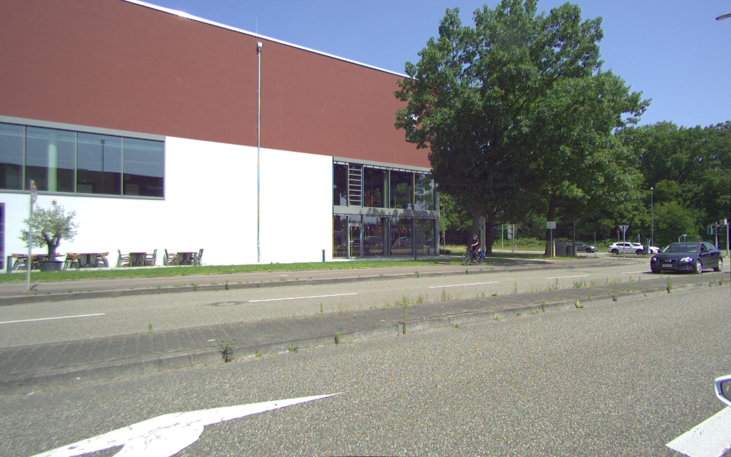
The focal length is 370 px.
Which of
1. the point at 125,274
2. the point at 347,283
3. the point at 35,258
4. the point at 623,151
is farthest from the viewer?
the point at 623,151

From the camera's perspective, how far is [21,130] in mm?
18577

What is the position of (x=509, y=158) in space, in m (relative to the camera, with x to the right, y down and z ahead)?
(8.35, -4.12, 22.18)

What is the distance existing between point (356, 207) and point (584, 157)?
597 inches

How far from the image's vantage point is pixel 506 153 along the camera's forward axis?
25.8 m

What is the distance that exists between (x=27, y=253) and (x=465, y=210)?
3373cm

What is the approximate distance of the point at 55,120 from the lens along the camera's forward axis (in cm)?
1917

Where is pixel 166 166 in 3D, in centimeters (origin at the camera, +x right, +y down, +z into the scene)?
(-1170, -359, 2179)

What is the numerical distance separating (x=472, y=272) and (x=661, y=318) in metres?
10.7

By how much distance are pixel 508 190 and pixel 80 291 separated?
22676mm

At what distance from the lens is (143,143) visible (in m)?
21.9

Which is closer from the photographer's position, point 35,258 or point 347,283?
point 347,283

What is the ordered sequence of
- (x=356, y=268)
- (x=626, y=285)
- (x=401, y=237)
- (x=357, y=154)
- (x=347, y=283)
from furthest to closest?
(x=401, y=237), (x=357, y=154), (x=356, y=268), (x=347, y=283), (x=626, y=285)

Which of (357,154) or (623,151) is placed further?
(623,151)

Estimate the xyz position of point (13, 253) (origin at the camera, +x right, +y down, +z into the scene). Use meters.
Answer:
(-17.00, 1.04, 17.97)

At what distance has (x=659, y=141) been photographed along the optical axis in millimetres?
75999

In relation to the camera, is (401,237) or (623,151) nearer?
(623,151)

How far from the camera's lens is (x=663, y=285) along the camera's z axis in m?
9.83

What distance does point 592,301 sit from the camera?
26.1ft

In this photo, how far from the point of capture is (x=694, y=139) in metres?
72.6

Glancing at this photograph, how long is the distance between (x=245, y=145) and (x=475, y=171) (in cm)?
1461

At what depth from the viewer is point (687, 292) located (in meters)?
9.31

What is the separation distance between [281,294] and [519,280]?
8120 mm
